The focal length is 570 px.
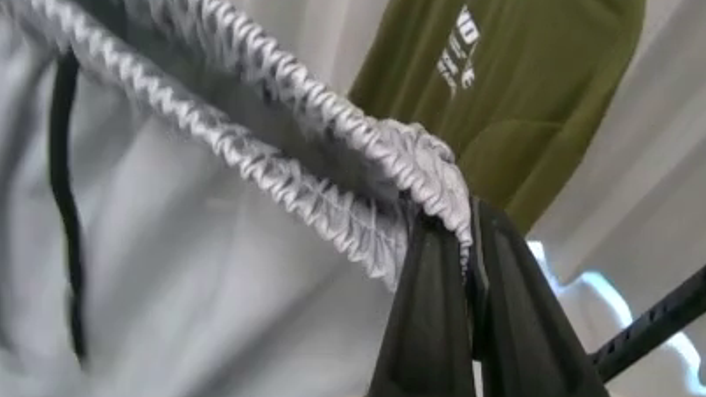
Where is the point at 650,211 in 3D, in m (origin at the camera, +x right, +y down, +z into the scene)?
(0.644, 0.027, 1.168)

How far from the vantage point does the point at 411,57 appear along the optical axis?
61.0cm

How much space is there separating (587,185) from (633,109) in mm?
207

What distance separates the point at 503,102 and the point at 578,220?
940 mm

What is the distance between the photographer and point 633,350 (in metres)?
0.566

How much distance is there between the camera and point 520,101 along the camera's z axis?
0.427 meters

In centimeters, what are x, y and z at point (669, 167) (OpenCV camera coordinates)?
(63.2, -6.3, 107.7)

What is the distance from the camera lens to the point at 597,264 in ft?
4.340

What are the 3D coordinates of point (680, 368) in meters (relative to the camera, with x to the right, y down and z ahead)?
(0.807, 0.416, 1.299)

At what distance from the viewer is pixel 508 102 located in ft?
1.447

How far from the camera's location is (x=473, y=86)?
49.3 centimetres

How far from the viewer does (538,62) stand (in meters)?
0.412

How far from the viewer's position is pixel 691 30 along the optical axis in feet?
3.116

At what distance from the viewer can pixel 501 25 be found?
45.3 centimetres

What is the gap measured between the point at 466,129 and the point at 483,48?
0.071 metres
